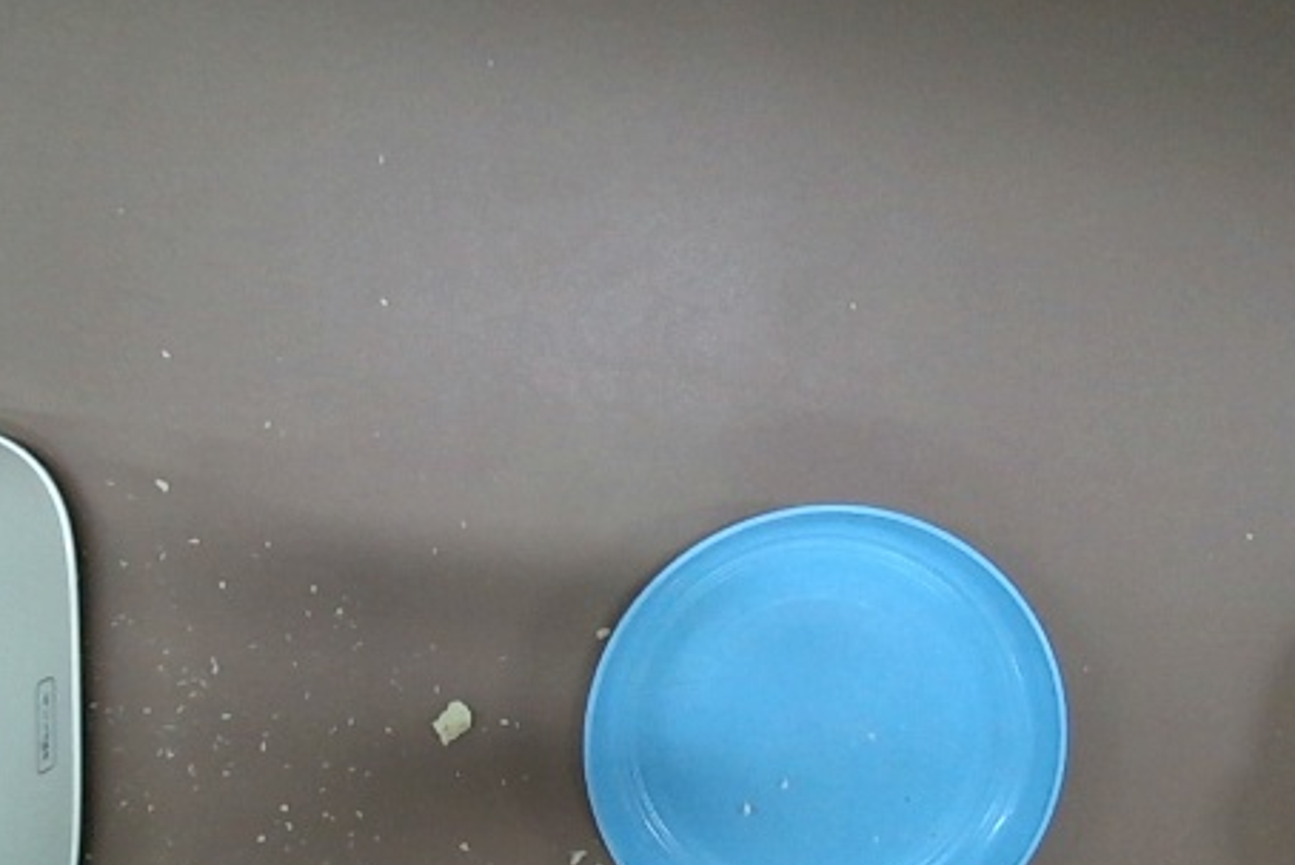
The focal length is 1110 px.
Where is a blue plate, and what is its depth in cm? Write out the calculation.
Position in the image: (828, 709)
Endpoints: (586, 739), (1065, 739)
Size in pixels = 1065 - 586 = 479 px
Physical size ≈ 19.8 cm
Depth = focal length · physical size / size in pixels = 1110 · 19.8 / 479 = 45.9 cm
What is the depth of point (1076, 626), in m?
0.471
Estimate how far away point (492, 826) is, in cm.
48.1
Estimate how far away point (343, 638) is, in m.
0.471
